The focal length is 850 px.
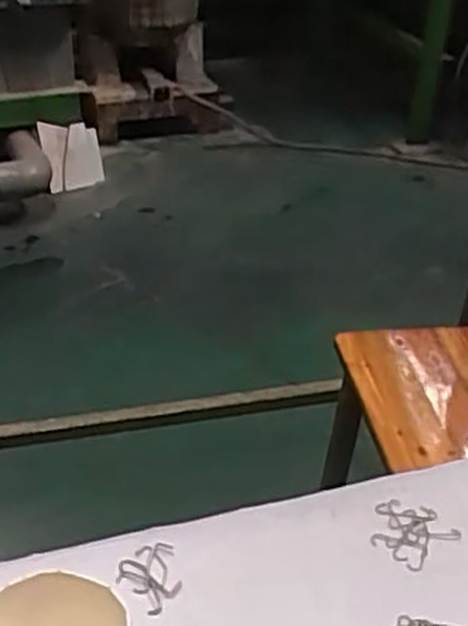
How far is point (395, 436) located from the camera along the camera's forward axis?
1.033m

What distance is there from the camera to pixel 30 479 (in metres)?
1.624

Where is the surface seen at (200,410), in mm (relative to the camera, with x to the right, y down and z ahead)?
(-61, 175, 1506)

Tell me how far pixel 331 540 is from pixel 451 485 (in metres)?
0.119

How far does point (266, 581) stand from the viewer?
0.613 meters

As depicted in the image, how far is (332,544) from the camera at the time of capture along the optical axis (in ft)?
2.105

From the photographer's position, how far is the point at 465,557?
2.089 feet

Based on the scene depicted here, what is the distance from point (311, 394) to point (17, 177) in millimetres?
1549

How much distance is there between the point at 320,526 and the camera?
65.9 cm

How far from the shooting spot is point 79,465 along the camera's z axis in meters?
1.587

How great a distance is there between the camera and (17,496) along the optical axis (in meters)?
1.654

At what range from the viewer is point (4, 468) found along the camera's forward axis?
161.7 cm

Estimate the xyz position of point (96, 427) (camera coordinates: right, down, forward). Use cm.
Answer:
(-24.3, 20.3, 148.3)

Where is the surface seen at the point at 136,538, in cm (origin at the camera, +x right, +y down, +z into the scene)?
(-7.5, 17.4, 63.6)

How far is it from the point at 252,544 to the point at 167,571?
75 millimetres

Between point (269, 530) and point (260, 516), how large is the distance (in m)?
0.017

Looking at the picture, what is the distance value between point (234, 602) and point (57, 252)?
2290 mm
